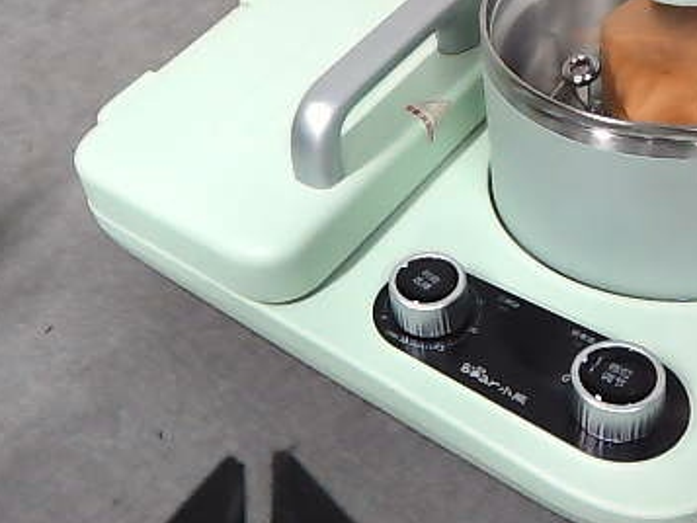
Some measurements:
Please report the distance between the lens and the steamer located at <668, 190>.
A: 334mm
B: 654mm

A

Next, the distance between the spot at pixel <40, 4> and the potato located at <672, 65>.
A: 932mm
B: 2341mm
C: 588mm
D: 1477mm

C

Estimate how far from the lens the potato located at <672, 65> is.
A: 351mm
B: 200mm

A

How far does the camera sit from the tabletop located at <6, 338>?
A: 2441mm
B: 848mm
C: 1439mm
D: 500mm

D

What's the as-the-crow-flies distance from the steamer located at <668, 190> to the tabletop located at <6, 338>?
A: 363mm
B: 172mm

A

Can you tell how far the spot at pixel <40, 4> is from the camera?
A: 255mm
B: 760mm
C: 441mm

B

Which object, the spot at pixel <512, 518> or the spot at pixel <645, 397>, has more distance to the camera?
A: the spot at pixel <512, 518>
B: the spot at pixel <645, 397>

A

